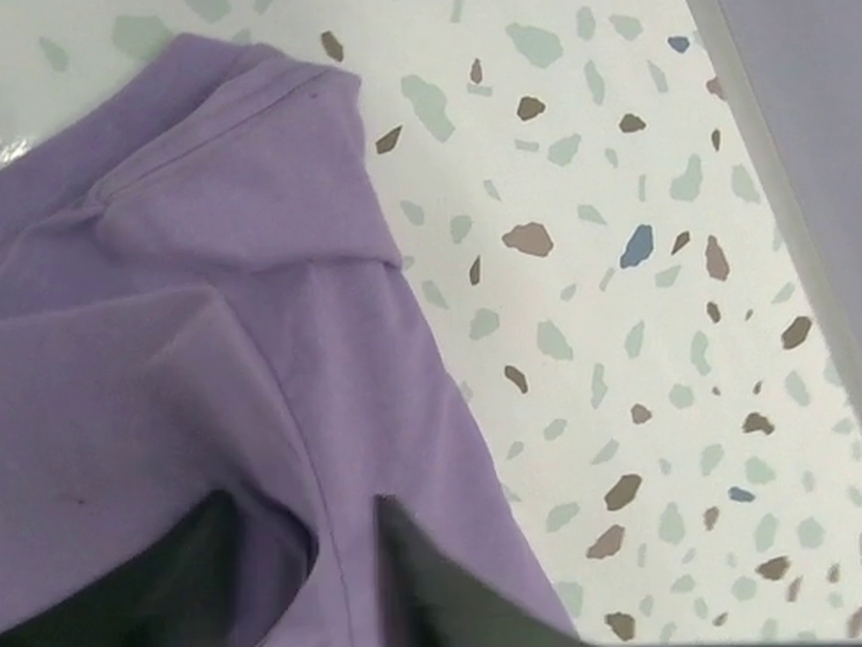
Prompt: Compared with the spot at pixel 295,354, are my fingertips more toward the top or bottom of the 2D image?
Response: Bottom

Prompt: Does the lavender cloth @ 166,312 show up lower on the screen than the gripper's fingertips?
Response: Nope

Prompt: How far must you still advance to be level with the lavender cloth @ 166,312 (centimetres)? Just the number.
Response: 7.3

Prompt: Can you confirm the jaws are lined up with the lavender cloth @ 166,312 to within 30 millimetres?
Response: Nope

